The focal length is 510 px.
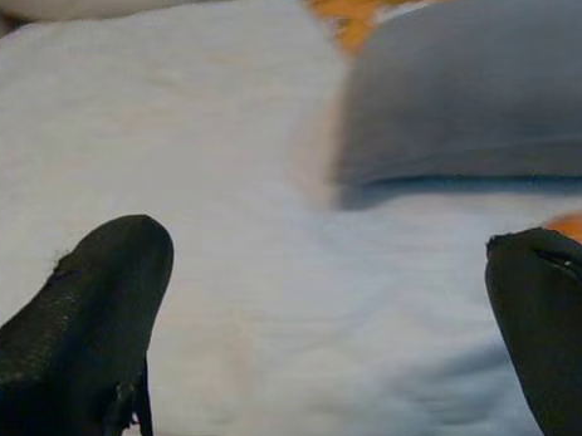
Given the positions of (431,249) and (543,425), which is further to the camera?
(431,249)

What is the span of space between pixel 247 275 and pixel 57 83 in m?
0.625

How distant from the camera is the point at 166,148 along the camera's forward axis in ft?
1.996

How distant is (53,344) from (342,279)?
34.4cm

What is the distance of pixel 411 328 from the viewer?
354 mm

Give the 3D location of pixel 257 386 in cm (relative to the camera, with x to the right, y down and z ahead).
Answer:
(-2.3, 11.1, 34.1)

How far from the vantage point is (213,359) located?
1.163ft

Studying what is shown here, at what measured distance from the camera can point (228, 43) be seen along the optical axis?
2.997 ft

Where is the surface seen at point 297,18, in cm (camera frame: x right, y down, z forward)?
(1.2, -38.8, 99.0)

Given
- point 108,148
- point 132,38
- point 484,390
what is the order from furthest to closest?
point 132,38 → point 108,148 → point 484,390

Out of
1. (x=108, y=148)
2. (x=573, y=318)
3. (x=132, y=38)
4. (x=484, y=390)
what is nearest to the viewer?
(x=573, y=318)

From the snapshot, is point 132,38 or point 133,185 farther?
point 132,38

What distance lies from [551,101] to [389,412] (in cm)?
26.6

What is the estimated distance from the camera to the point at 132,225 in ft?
0.308

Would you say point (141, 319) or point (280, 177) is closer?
point (141, 319)

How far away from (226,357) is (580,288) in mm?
307

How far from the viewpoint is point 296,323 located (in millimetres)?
369

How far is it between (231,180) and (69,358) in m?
0.475

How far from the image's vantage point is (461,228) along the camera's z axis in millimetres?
426

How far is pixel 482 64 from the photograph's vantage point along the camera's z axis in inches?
16.41

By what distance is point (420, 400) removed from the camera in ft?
1.086

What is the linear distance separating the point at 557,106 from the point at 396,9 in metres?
0.659

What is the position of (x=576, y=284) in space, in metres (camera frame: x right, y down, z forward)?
(0.041, 0.010, 0.074)
